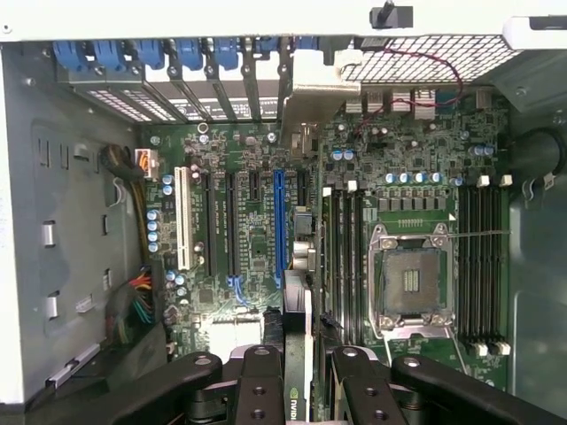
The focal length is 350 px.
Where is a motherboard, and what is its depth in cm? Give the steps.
Location: (404, 194)
Opposite edges: (150, 243), (507, 243)
Apparent span = 507 - 150 = 357 px
Actual span ≈ 31.5 cm
Depth = focal length × actual span / apparent span = 350 × 31.5 / 357 = 30.9 cm
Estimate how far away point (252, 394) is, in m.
0.08
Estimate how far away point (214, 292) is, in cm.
30.4
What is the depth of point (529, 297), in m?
0.29
